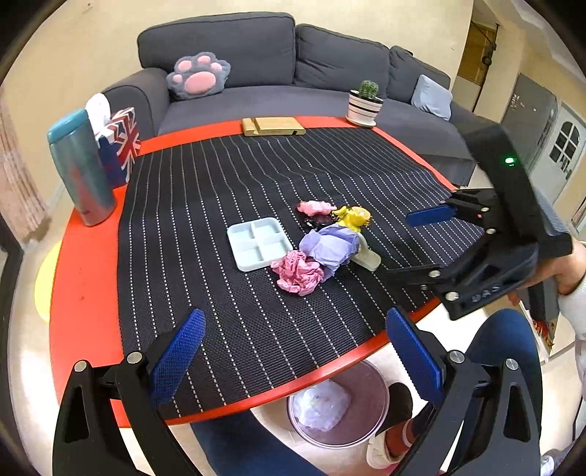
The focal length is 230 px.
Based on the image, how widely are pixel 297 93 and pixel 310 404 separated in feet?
3.770

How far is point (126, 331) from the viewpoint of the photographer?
0.156 metres

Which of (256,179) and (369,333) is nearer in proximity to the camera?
(369,333)

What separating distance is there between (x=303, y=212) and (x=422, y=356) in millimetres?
213

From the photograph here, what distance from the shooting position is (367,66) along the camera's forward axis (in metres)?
0.963

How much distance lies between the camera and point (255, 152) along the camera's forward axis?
0.365 m

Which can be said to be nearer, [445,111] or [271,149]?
[271,149]

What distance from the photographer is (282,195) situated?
0.289 m

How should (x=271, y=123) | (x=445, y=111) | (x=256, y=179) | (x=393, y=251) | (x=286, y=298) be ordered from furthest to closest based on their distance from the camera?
(x=445, y=111), (x=271, y=123), (x=256, y=179), (x=393, y=251), (x=286, y=298)

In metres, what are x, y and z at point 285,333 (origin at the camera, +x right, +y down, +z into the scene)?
(-0.008, 0.072, 0.181)

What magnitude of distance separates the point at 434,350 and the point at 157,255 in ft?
0.821

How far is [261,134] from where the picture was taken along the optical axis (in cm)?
40.9

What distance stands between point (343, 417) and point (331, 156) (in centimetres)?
62.1

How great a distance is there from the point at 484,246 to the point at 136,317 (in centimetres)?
30.2

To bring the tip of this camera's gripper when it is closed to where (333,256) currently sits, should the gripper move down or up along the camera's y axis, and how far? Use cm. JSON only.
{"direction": "up", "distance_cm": 2.7}

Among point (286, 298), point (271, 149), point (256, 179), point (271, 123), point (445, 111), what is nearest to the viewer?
point (286, 298)

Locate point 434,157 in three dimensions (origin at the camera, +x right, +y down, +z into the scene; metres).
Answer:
(0.827, -0.538, 1.080)

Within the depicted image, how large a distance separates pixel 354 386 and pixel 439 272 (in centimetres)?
48.2

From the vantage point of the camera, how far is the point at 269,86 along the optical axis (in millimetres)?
919

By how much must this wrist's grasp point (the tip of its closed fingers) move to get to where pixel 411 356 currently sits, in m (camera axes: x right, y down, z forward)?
(0.049, 0.011, -0.052)

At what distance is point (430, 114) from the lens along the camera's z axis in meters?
1.178

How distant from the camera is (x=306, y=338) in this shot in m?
0.180

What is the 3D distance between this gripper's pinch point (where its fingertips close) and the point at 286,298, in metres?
0.073

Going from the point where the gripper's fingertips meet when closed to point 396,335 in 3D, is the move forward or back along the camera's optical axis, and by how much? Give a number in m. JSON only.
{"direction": "back", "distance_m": 0.035}

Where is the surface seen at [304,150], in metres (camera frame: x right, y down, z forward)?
(0.018, -0.180, 0.391)

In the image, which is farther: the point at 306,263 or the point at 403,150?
the point at 403,150

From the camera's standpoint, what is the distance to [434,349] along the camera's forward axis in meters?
0.070
